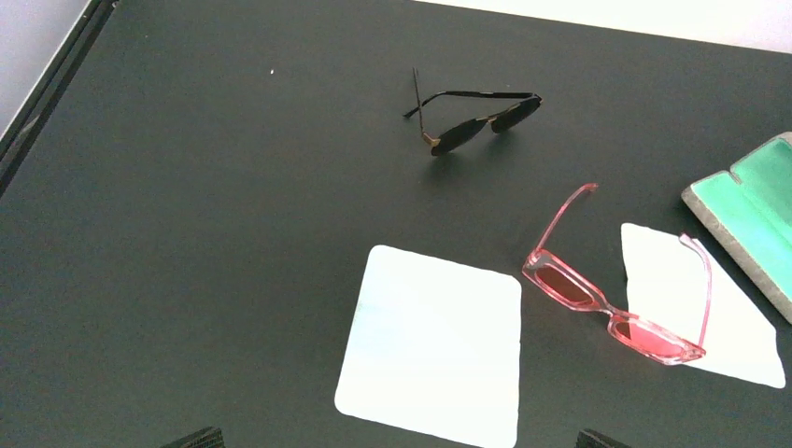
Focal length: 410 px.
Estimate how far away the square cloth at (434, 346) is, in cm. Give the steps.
True span: about 13.4 cm
Endpoints: (352, 327), (518, 367)
Span in the image = sqrt((518 - 352)^2 + (367 - 327)^2) = 171 px
Distance from the camera = focal length * true span / span in the image = 410 * 13.4 / 171 = 32.1 cm
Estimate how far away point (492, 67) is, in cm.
51.2
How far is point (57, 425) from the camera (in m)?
0.255
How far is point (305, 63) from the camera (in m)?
0.464
